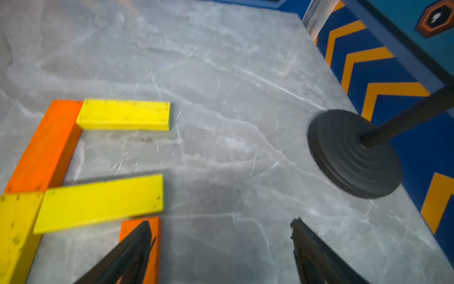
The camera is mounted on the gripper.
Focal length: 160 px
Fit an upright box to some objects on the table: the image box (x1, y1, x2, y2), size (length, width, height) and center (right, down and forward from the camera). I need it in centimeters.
1. yellow block: [76, 99, 170, 131]; [8.9, 3.1, 1.5]; [-10.9, -2.5, 17.5] cm

